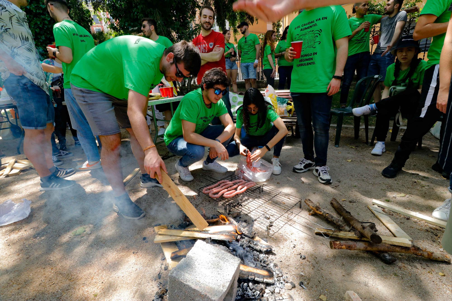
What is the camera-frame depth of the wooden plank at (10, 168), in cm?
406.2
